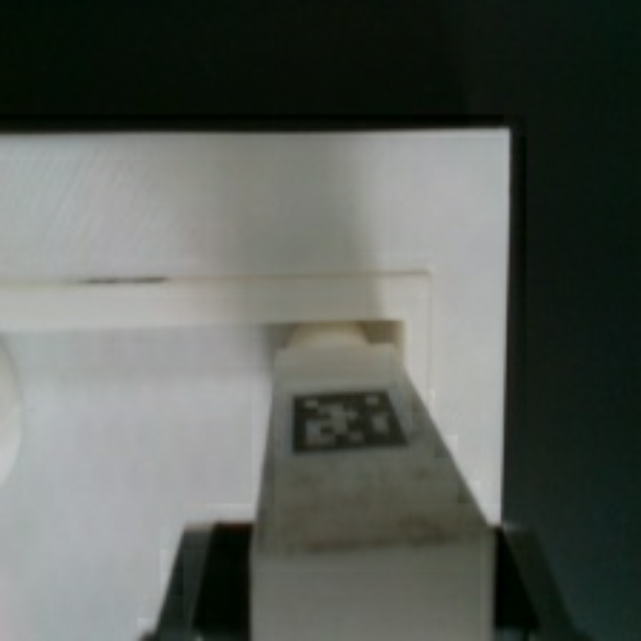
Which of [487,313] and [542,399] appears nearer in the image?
[487,313]

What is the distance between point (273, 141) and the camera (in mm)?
114

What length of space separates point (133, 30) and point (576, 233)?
0.143m

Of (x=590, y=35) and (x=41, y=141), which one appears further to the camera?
(x=590, y=35)

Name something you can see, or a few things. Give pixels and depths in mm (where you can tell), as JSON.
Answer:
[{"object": "dark table", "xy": [588, 287], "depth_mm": 148}, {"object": "pale panel", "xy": [173, 201], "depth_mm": 115}, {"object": "leg", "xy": [350, 430]}]

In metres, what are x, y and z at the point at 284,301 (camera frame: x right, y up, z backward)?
(-0.011, 0.002, -0.119)

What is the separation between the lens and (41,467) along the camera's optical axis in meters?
0.146

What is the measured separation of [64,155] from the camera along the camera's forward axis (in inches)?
4.41

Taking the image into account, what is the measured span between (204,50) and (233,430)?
6.7 cm

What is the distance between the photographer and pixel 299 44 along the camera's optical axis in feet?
0.452

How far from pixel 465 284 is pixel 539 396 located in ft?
0.168

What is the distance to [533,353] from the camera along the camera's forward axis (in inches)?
5.91

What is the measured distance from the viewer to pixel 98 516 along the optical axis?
0.148m

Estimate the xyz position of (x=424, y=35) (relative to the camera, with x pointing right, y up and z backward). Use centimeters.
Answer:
(3.1, 4.8, -13.9)

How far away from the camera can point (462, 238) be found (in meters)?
0.118

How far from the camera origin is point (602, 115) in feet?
0.469

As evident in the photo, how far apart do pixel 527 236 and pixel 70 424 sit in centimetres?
15.0
